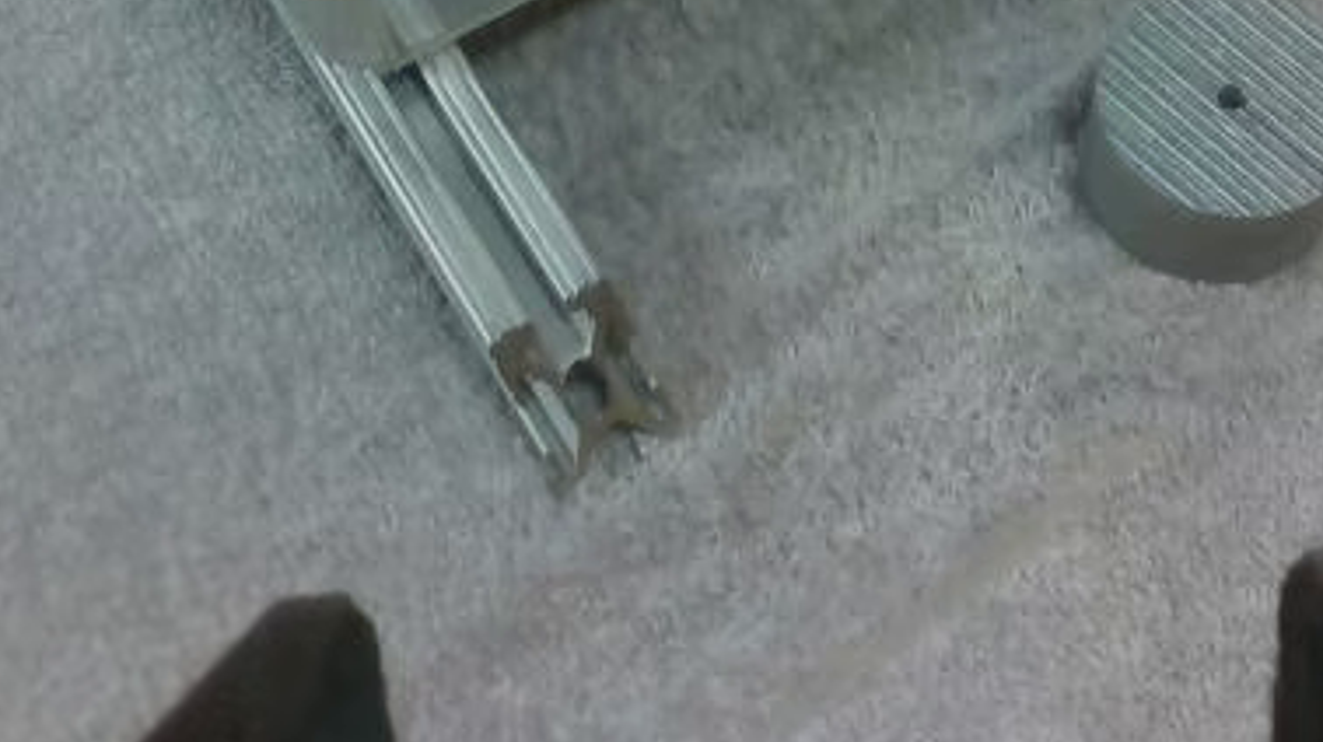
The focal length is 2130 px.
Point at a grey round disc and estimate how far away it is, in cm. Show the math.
Pixel: (1223, 113)
Edges: (1152, 265), (1284, 2)
Size in the image = sqrt((1284 - 1152)^2 + (265 - 2)^2) = 294 px
Actual size ≈ 5.4 cm
Distance from the camera = focal length * actual size / size in the image = 2130 * 5.4 / 294 = 39.1 cm
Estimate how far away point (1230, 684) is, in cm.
36.4
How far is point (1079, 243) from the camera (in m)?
0.403
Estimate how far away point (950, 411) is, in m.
0.388
